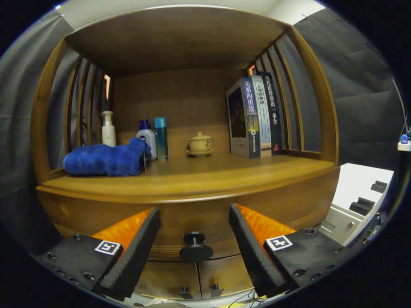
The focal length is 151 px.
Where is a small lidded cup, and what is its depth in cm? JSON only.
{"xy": [199, 143], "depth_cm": 42.8}
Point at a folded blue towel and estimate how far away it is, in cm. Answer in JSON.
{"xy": [105, 159], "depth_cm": 22.6}
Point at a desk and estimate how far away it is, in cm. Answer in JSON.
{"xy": [215, 174], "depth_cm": 23.6}
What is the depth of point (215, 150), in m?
0.517
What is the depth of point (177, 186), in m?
0.191
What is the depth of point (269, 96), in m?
0.337
